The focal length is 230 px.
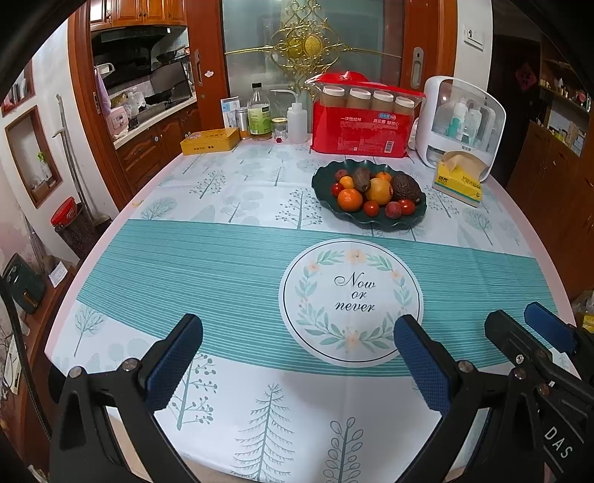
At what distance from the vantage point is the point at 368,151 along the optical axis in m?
0.58

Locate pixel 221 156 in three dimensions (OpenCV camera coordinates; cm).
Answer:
(-21.8, -28.1, 60.7)

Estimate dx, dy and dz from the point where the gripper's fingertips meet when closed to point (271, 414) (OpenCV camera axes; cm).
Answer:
(-2.6, 13.8, 6.7)

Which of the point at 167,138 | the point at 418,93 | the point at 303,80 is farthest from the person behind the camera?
the point at 167,138

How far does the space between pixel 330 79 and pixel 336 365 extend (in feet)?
1.96

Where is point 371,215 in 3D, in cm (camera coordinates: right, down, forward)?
(13.7, -6.5, 39.3)

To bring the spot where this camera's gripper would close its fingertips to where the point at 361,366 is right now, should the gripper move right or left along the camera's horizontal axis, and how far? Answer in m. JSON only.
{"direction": "right", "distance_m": 0.076}

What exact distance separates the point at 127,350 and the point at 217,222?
0.27 meters

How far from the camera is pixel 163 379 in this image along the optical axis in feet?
0.22

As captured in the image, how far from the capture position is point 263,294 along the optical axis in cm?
30.2

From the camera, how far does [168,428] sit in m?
0.17

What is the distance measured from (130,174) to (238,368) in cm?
146.3

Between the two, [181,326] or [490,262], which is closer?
[181,326]

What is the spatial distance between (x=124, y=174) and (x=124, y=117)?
1.390 ft

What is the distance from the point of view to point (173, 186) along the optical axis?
508 millimetres

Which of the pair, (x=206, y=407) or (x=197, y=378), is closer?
(x=206, y=407)

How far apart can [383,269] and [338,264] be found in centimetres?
7.0

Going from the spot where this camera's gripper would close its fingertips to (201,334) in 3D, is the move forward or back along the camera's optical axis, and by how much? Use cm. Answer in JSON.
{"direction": "back", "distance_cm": 2.5}

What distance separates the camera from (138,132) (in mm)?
1087

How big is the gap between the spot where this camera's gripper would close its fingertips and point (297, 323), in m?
0.15

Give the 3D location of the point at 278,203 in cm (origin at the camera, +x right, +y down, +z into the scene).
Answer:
(-3.4, -9.6, 43.9)

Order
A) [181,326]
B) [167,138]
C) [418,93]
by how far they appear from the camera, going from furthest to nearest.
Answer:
[167,138] > [418,93] > [181,326]

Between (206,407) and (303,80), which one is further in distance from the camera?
(303,80)

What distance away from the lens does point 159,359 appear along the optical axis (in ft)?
0.23

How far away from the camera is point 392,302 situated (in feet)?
0.94

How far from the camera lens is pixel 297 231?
38.2cm

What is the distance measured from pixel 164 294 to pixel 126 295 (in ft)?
0.26
